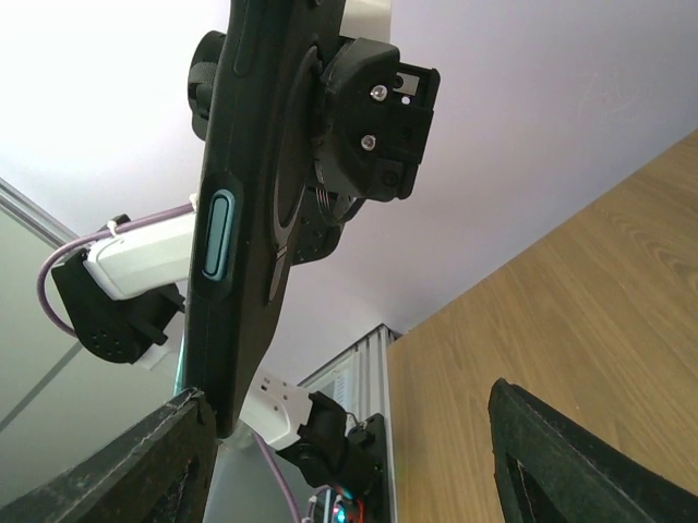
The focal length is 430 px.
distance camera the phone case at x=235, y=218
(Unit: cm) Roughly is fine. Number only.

8

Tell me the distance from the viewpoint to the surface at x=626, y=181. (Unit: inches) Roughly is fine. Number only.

24

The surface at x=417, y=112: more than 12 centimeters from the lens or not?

Yes.

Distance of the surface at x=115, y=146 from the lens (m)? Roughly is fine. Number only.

0.68

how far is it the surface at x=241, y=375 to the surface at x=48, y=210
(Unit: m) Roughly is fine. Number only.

0.83

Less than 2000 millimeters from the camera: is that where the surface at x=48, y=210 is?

Yes.

